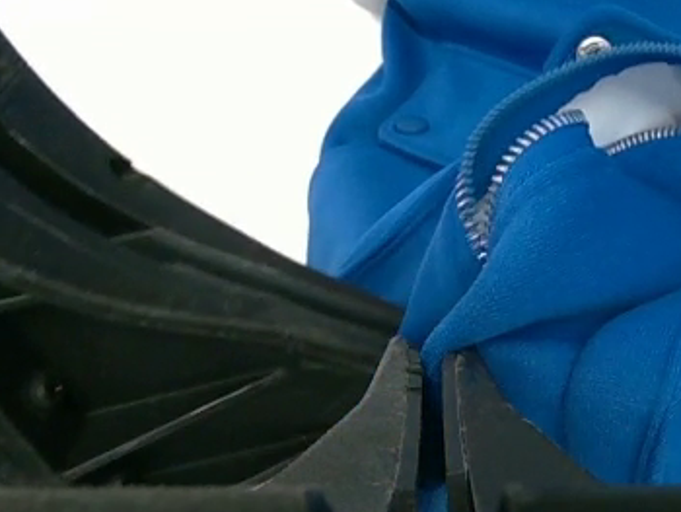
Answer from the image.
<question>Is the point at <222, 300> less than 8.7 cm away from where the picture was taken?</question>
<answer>No</answer>
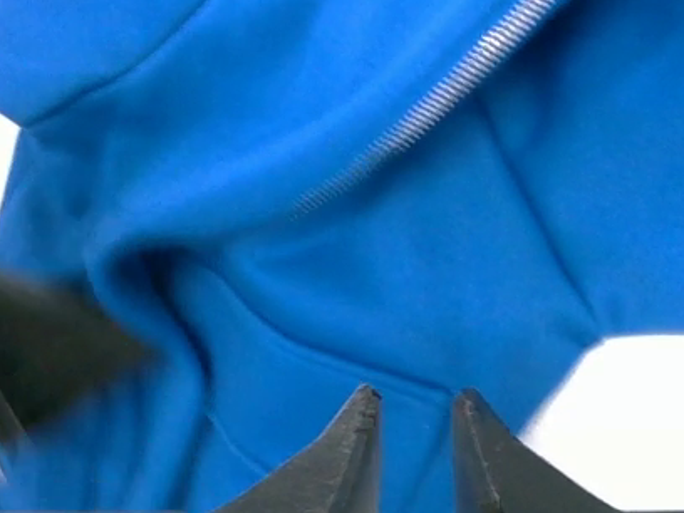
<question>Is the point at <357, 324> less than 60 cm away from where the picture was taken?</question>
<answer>Yes</answer>
